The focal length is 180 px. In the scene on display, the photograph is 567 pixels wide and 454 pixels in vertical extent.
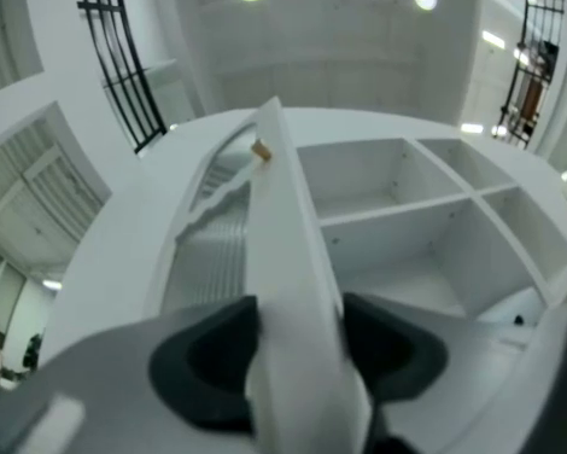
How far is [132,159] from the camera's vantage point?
1.273 metres

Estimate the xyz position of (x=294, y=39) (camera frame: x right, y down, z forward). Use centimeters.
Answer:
(15.7, -384.9, 262.3)

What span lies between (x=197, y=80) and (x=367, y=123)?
329.1 cm

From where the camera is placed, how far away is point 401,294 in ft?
1.392

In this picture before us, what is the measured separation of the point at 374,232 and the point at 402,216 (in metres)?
0.065

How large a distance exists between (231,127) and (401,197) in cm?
145.3

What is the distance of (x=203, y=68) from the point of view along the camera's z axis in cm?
269.4

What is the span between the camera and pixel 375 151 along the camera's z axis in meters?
0.533

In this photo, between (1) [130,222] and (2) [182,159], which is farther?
(2) [182,159]

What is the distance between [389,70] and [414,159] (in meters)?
4.802

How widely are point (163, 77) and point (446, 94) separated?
23.073ft

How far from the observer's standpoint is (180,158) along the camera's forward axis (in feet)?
3.822

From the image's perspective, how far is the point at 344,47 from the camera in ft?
8.893

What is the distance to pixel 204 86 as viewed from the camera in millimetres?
2859

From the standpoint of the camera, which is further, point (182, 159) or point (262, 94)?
point (262, 94)

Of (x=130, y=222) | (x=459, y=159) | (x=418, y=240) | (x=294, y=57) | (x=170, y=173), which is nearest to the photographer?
(x=418, y=240)

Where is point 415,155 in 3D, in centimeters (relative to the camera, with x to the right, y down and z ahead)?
(41.8, -22.2, 46.3)

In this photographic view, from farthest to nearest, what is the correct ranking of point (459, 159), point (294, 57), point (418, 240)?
1. point (294, 57)
2. point (459, 159)
3. point (418, 240)

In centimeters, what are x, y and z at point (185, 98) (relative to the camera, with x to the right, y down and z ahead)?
(-199.8, -247.0, 286.6)

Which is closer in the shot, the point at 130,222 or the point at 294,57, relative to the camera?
the point at 130,222

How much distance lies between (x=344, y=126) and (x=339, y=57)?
3539mm

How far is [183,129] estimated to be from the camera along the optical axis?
1725 mm

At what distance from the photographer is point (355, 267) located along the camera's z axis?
460 mm
